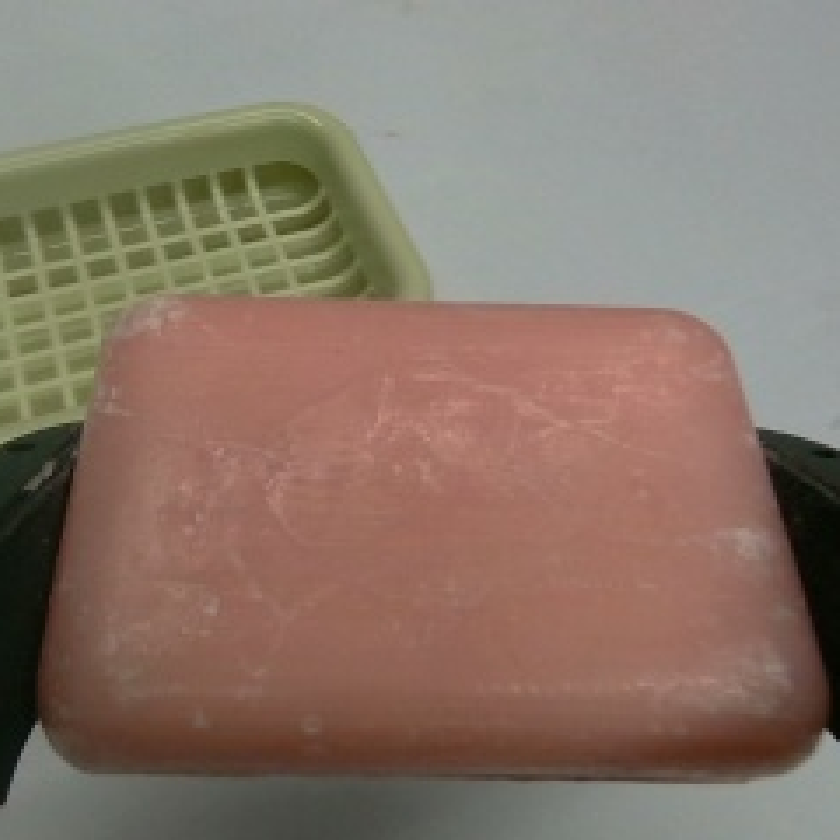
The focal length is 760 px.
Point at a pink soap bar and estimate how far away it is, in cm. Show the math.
Pixel: (428, 565)
Opposite edges: (66, 533), (784, 543)
Size in the image = √((784 − 66)² + (543 − 533)²) = 718 px
Actual size ≈ 7.1 cm
Distance = focal length × actual size ÷ size in the image = 760 × 7.1 ÷ 718 = 7.5 cm
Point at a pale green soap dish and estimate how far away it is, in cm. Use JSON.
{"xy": [225, 201], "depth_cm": 21.0}
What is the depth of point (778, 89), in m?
0.27
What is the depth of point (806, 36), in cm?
28.4
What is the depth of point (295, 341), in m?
0.08
